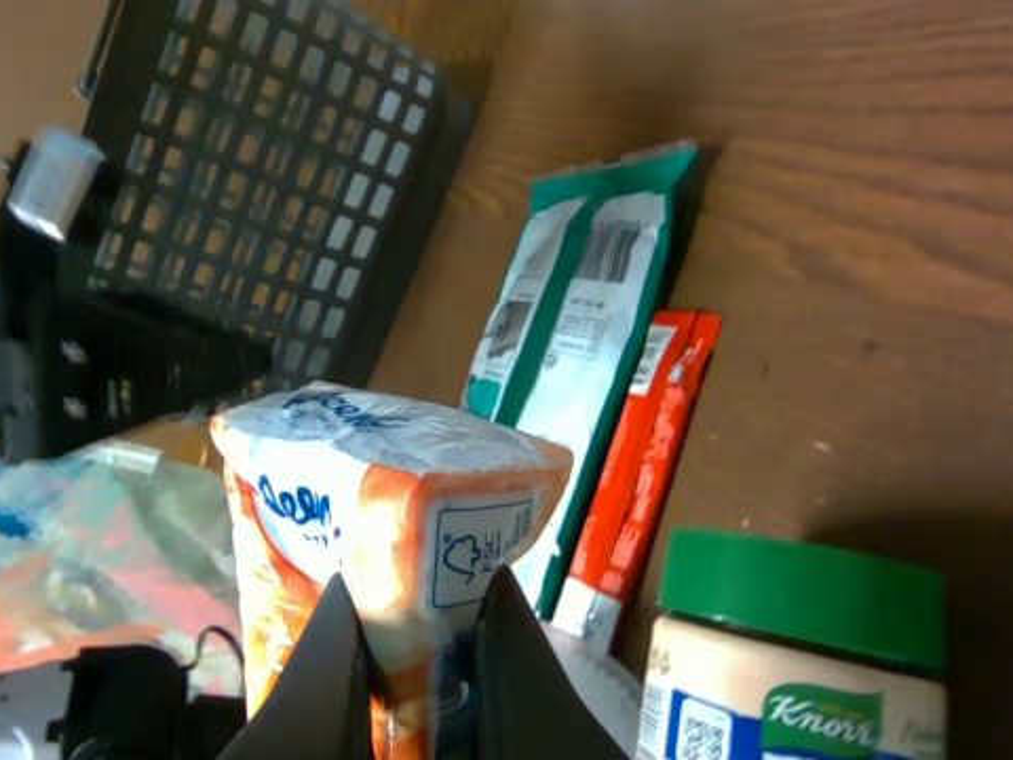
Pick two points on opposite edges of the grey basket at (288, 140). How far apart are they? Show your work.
Actual span ≈ 26.5 cm
Edge pixels: (92, 114), (422, 243)
Span in the image = sqrt((422 - 92)^2 + (243 - 114)^2) = 354 px
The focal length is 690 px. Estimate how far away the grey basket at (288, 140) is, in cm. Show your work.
Distance = focal length * actual span / span in the image = 690 * 26.5 / 354 = 51.7 cm
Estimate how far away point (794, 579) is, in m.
0.158
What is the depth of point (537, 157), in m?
0.457
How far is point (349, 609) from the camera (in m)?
0.080
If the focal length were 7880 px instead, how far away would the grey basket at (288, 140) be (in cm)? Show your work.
Distance = focal length * actual span / span in the image = 7880 * 26.5 / 354 = 589.9 cm
